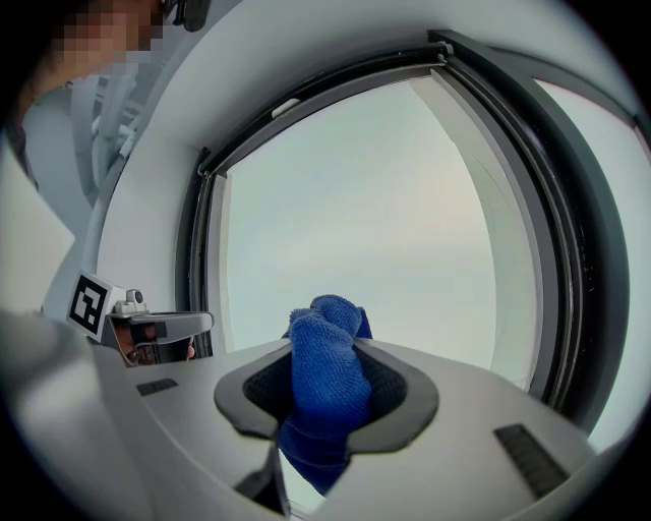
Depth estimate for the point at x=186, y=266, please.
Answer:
36.1 cm
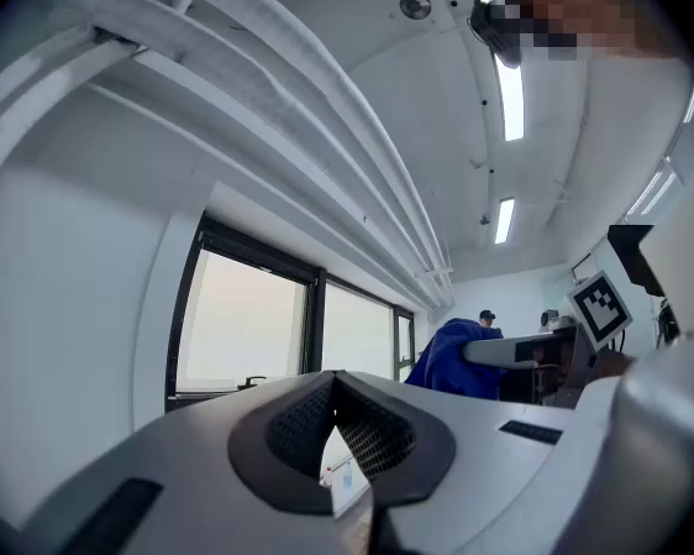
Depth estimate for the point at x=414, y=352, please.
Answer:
299.7 cm
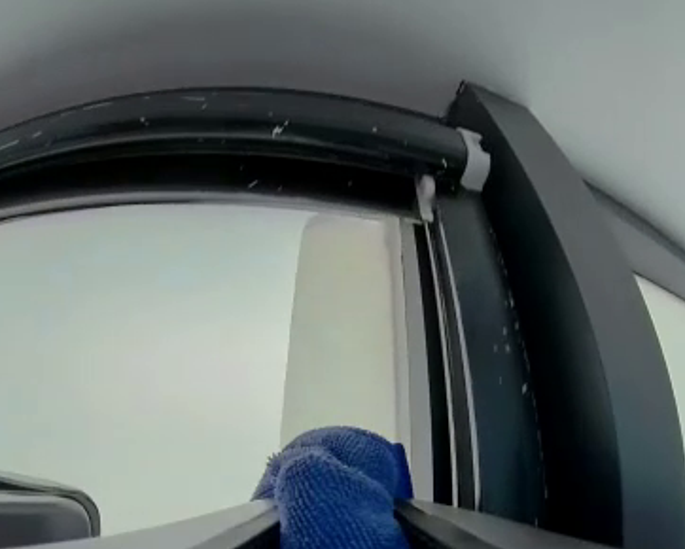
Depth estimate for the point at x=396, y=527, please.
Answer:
6.3 cm
